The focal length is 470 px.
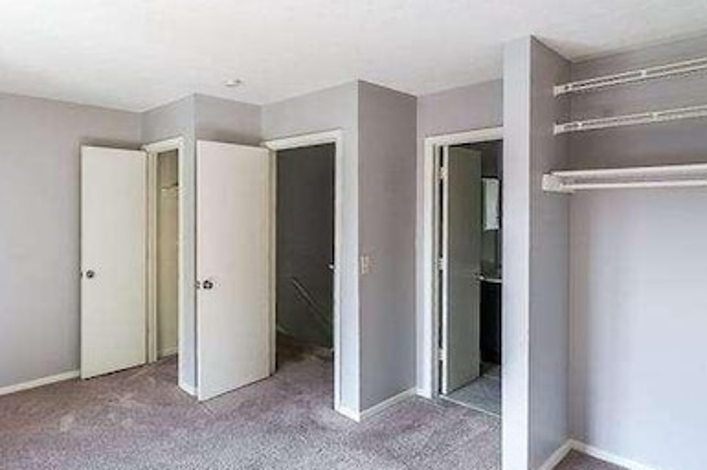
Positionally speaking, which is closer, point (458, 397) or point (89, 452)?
point (89, 452)

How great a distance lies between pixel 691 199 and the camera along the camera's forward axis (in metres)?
2.63

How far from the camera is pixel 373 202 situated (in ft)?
10.8

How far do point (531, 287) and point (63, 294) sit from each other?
3.44 m

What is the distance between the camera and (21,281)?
3342 mm

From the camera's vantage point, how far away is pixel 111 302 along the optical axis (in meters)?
3.74

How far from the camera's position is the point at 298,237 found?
5309 millimetres

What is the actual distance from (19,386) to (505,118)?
3.87 metres

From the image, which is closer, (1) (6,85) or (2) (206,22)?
(2) (206,22)

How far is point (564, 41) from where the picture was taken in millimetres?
2576

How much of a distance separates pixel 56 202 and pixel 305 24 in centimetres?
263

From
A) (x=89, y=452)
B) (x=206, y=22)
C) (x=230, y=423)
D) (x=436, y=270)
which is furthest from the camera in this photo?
(x=436, y=270)

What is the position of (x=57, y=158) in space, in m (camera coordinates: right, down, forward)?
(-2.39, -0.61, 3.48)

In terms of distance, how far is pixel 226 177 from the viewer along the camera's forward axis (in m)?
3.47

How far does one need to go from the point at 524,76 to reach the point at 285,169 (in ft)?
10.4

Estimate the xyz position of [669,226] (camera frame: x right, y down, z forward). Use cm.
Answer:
(161, -5, 269)

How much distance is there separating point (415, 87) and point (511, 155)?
1.12m

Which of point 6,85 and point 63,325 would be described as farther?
point 63,325

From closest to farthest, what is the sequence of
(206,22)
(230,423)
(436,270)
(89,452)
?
(206,22) < (89,452) < (230,423) < (436,270)

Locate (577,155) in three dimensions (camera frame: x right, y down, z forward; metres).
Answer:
(1.26, -0.47, 2.90)

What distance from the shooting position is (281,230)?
5.28 metres

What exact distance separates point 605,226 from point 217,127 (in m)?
2.67

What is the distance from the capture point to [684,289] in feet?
8.76
